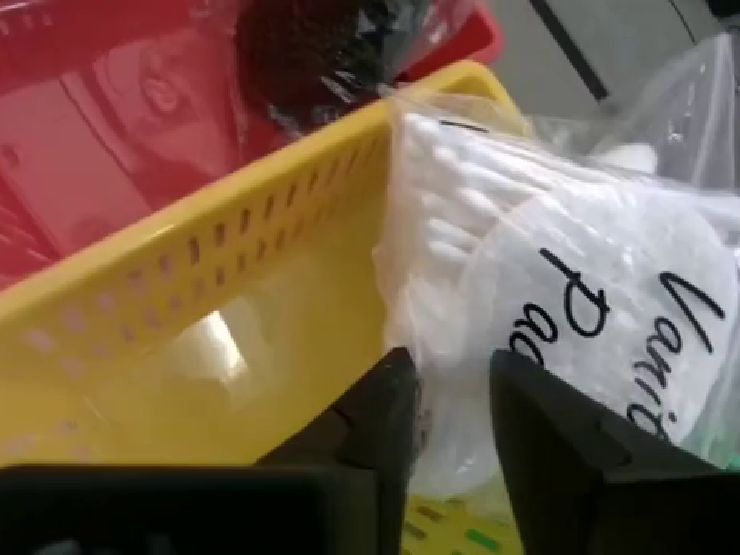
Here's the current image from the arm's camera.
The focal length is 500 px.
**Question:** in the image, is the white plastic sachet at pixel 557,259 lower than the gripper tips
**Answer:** no

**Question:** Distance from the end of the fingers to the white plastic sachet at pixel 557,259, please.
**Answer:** 3.1 centimeters

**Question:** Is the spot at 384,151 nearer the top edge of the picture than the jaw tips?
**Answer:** yes

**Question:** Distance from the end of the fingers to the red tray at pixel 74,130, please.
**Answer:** 13.6 centimeters

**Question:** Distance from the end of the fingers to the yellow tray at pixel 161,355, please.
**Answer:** 8.8 centimeters

